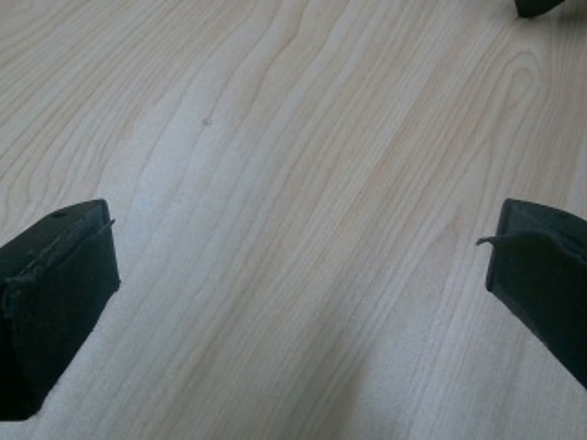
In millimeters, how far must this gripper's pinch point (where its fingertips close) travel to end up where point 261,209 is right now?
50

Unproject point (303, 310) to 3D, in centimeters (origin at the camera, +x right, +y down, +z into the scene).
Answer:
(0.3, 3.3, 14.3)

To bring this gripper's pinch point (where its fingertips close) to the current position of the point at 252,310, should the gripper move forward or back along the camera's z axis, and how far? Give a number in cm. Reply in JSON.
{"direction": "forward", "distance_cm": 2.9}

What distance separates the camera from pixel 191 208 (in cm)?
15.6

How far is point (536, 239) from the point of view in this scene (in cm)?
7.8

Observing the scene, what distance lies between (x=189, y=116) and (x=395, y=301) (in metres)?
0.117

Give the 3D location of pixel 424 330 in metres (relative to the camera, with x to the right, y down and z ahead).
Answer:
(0.047, 0.040, 0.145)

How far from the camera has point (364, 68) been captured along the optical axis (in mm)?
199

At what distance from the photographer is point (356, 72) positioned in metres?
0.197

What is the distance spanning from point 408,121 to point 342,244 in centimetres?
7.1

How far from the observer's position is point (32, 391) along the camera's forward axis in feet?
0.194

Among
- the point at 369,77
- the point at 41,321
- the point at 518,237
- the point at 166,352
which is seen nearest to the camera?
the point at 41,321

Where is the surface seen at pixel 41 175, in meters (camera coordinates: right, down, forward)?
(-0.103, -0.018, 0.156)

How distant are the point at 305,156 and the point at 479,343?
98mm

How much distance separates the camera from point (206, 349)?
0.439ft

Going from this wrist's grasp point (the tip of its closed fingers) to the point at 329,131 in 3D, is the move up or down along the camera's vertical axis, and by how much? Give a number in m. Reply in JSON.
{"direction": "up", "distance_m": 0.042}

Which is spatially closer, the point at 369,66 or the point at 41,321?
the point at 41,321

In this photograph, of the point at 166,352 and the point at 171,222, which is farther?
the point at 171,222

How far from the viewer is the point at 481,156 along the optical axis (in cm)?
18.2

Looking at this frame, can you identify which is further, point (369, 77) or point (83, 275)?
point (369, 77)

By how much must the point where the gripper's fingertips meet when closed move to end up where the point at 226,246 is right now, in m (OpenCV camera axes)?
(-0.029, 0.008, 0.039)

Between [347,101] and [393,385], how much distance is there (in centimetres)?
12.4

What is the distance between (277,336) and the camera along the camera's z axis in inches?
5.44

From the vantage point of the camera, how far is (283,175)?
0.549 feet

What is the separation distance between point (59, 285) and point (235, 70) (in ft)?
0.490

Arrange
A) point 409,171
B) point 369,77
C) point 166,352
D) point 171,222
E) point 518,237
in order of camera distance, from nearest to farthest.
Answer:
point 518,237 < point 166,352 < point 171,222 < point 409,171 < point 369,77

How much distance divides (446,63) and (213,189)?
0.450 feet
